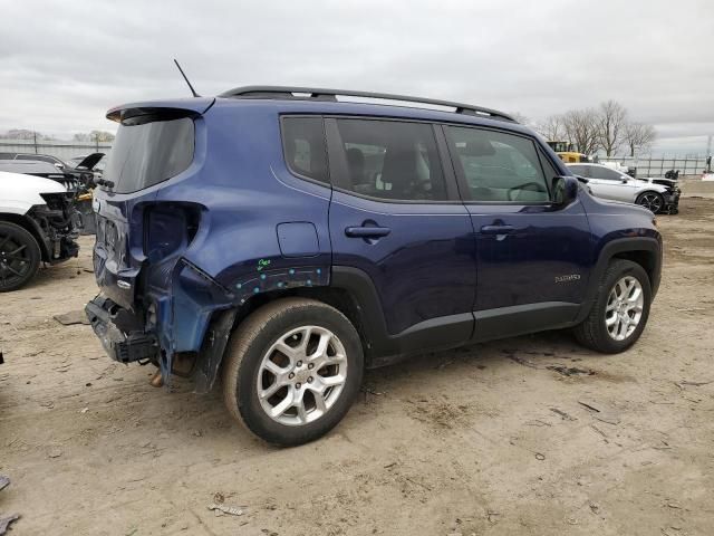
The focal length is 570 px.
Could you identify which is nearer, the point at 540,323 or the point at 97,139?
the point at 540,323

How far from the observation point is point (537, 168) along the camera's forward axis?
413 centimetres

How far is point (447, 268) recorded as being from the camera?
349cm

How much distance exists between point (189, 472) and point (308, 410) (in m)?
0.69

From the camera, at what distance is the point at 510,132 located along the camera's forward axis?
4082 millimetres

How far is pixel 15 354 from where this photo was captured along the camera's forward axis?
4.60 metres

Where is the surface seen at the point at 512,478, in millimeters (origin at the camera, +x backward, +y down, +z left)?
(-2855, 1053, -779)

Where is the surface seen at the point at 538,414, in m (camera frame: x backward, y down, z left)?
(-3.56, 0.92, -1.13)

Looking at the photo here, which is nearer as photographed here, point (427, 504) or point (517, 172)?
point (427, 504)

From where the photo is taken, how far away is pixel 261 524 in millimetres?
2482

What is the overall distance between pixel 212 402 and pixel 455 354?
6.39ft

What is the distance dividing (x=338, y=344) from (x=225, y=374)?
0.62 m

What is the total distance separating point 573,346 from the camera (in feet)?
15.8

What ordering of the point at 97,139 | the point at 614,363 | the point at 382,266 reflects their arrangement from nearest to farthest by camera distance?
the point at 382,266 < the point at 614,363 < the point at 97,139

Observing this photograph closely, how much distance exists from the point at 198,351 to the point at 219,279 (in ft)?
1.24

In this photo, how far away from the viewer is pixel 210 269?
8.88 feet

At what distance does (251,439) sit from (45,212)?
17.4 feet

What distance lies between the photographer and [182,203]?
2.76 m

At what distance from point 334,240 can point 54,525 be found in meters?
1.82

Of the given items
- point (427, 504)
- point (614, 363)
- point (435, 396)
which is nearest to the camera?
point (427, 504)

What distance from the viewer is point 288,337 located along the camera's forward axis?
118 inches

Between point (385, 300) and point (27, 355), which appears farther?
point (27, 355)

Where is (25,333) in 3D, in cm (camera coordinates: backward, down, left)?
(-518, 59, 301)
